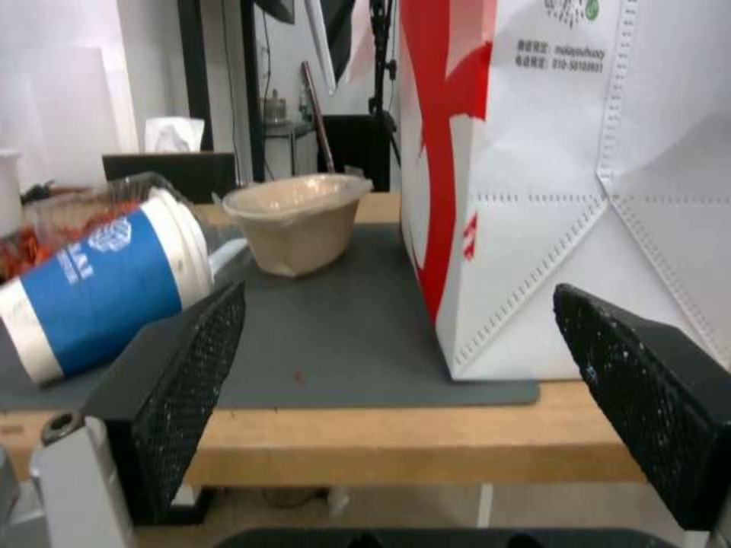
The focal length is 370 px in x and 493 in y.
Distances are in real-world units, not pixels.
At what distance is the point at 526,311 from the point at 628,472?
0.297ft

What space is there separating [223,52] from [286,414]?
1.16 meters

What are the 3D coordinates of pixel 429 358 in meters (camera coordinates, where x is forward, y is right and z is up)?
(0.301, 0.050, -0.051)

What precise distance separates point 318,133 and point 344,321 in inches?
97.92

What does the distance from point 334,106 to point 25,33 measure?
2.10m

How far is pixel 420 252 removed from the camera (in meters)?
0.33

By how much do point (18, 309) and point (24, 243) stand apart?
247mm

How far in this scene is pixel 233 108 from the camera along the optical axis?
126.6 centimetres

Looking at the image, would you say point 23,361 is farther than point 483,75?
Yes

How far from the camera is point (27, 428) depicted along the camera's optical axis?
24.3 centimetres

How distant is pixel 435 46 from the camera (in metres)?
0.27

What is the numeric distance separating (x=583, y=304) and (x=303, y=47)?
2.93 meters

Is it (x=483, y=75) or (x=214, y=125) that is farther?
(x=214, y=125)

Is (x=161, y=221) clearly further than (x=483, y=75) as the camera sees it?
Yes

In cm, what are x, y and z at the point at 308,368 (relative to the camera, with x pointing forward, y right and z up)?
(29.5, -4.7, -5.7)

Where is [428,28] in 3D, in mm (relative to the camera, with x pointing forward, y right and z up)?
(282, 46, 141)

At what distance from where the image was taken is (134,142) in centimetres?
82.7

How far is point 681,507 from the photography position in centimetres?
7.3

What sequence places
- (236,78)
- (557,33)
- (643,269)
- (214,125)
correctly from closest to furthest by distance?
(557,33) < (643,269) < (214,125) < (236,78)

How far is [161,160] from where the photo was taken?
744 millimetres

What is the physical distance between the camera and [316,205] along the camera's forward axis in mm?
387

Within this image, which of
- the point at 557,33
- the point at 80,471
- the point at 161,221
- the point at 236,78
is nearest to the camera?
the point at 80,471

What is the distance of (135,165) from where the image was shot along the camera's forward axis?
0.74 m
